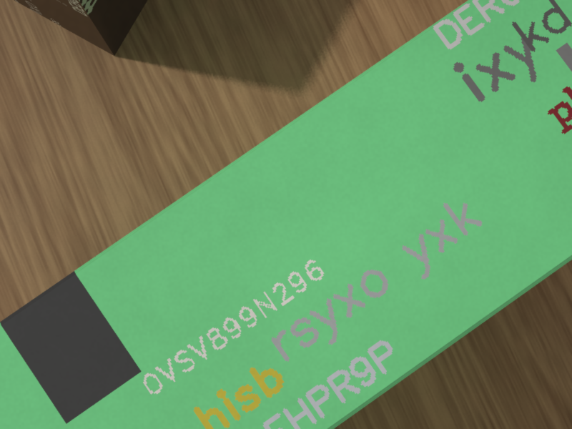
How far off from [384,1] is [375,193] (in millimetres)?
315

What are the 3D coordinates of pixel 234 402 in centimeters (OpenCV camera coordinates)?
(-1.0, 3.6, 19.8)

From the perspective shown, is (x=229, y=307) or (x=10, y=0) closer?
(x=229, y=307)

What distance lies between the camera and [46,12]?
1.588 feet

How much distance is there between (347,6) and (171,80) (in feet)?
0.300

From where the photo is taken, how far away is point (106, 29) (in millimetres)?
466

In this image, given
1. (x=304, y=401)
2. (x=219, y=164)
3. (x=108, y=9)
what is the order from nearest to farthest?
(x=304, y=401) < (x=108, y=9) < (x=219, y=164)

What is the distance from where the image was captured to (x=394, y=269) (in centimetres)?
20.0

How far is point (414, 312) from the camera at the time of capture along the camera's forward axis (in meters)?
0.199

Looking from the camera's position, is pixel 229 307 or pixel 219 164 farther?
pixel 219 164

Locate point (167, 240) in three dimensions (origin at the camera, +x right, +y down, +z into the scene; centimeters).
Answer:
(-2.3, 0.5, 20.1)

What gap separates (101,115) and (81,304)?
306 mm

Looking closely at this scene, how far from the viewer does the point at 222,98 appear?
19.50 inches

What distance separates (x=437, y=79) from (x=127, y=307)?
75 millimetres

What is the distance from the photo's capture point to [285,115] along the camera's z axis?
49.4 centimetres

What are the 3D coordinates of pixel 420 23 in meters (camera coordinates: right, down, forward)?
(0.064, -0.091, 0.499)

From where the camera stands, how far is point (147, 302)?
0.656ft

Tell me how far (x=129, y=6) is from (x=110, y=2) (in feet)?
0.093

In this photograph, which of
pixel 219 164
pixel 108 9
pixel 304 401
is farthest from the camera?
pixel 219 164

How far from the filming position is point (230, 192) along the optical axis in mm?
202

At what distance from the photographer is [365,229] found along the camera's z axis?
201 millimetres

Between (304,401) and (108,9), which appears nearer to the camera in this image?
(304,401)

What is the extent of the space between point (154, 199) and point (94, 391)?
0.971ft
